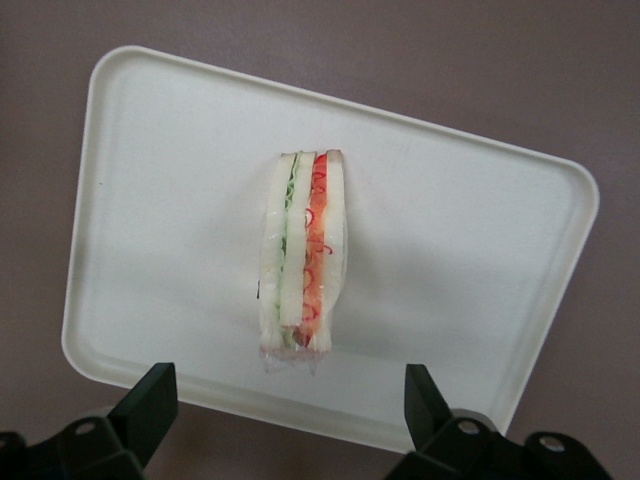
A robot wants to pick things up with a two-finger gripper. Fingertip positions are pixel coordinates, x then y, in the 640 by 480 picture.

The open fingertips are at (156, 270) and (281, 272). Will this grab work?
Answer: No

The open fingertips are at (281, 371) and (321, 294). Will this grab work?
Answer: No

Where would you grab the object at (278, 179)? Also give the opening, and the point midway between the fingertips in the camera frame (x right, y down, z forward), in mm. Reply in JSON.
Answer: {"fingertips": [[247, 246], [359, 247]], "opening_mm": 69, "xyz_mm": [-12, 1, 238]}

